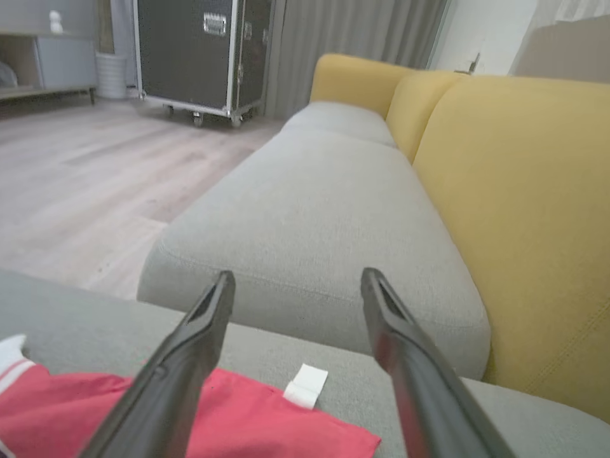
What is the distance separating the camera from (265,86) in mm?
3205

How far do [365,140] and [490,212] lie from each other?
84.1 centimetres

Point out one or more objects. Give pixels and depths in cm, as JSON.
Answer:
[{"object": "red hem", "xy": [266, 412], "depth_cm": 22.3}]

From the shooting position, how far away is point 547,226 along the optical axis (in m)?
0.46

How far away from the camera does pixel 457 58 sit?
218.4 centimetres

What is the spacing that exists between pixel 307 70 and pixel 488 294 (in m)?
3.15

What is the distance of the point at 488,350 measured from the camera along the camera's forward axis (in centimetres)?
46.4

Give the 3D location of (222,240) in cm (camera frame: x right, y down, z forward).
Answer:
(-12.8, 1.8, 48.2)

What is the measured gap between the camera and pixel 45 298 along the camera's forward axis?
30.0 centimetres

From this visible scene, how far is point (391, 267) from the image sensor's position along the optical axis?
49.6 centimetres

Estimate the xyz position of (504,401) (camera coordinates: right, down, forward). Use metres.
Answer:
(0.203, 0.175, 0.306)

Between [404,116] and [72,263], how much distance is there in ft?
5.18

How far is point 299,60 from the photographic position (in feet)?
10.40

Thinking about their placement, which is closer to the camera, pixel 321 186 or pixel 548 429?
pixel 548 429

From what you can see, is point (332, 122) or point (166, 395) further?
point (332, 122)

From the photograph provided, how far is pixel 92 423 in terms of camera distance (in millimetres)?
167

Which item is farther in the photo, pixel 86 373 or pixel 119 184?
pixel 119 184

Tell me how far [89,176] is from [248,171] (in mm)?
1031
